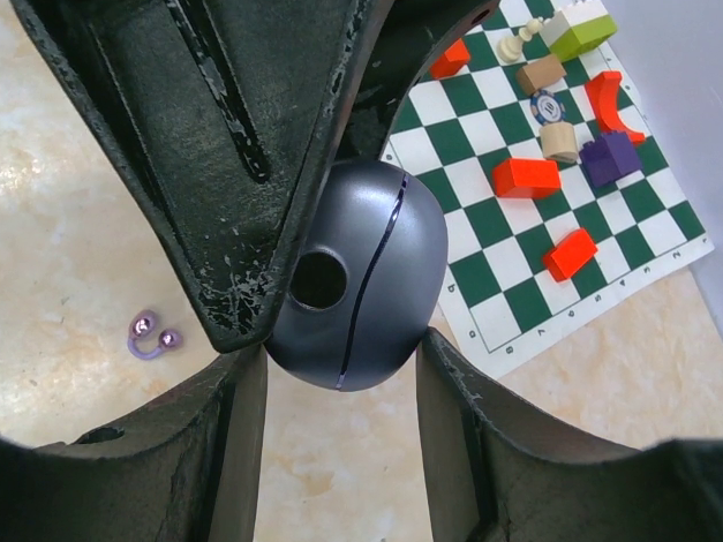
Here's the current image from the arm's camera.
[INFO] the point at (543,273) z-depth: 419 millimetres
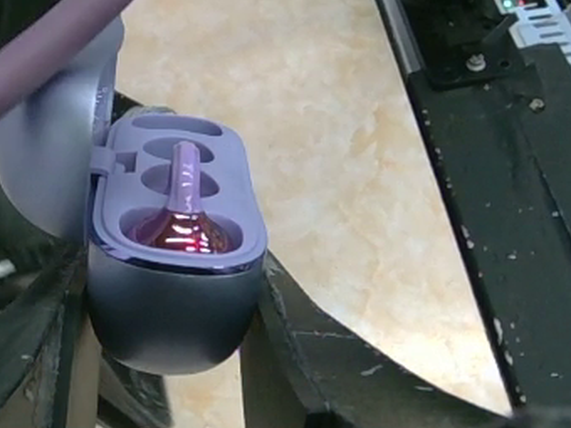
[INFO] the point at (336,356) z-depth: 91 millimetres
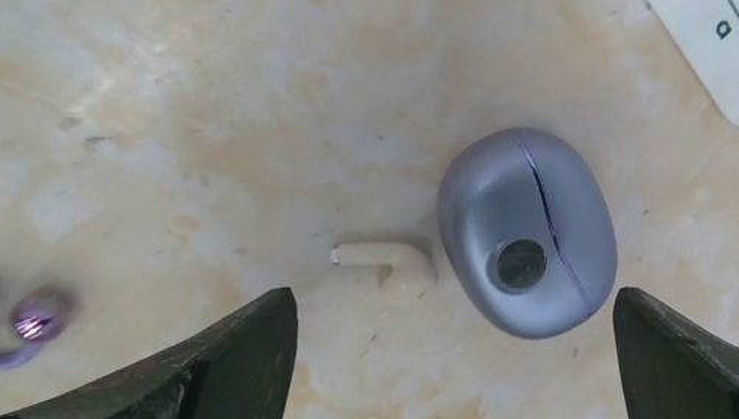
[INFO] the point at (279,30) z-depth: 174 millimetres
